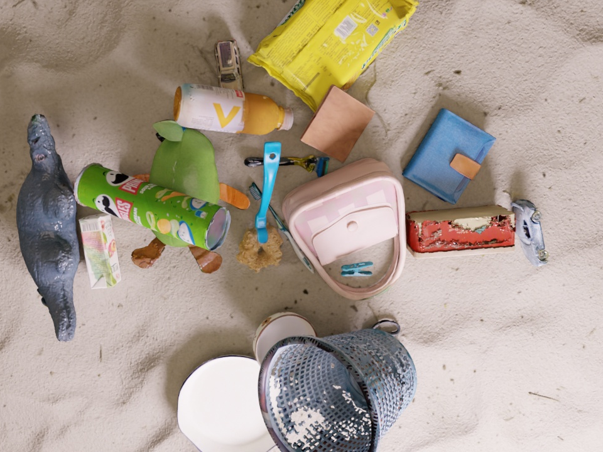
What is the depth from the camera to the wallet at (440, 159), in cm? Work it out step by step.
Opposite edges: (469, 122), (428, 191)
True span parallel to the image plane: about 13.6 cm
Span in pixels = sqrt((469 - 428)^2 + (191 - 122)^2) = 80 px
Focal length: about 580 px
Depth = focal length * true span / span in pixels = 580 * 13.6 / 80 = 98.6 cm
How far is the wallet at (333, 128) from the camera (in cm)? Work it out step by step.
Opposite edges: (353, 97), (321, 152)
True span parallel to the image plane: about 10.2 cm
Span in pixels = sqrt((353 - 321)^2 + (152 - 97)^2) = 64 px
Depth = focal length * true span / span in pixels = 580 * 10.2 / 64 = 92.4 cm
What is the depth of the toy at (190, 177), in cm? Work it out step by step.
Opposite edges: (201, 132), (202, 271)
True span parallel to the image plane: about 22.8 cm
Span in pixels = sqrt((202 - 201)^2 + (271 - 132)^2) = 139 px
Depth = focal length * true span / span in pixels = 580 * 22.8 / 139 = 95.1 cm
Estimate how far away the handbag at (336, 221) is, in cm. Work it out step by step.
Opposite edges: (328, 173), (386, 289)
True span parallel to the image plane: about 21.9 cm
Span in pixels = sqrt((386 - 328)^2 + (289 - 173)^2) = 130 px
Depth = focal length * true span / span in pixels = 580 * 21.9 / 130 = 97.7 cm
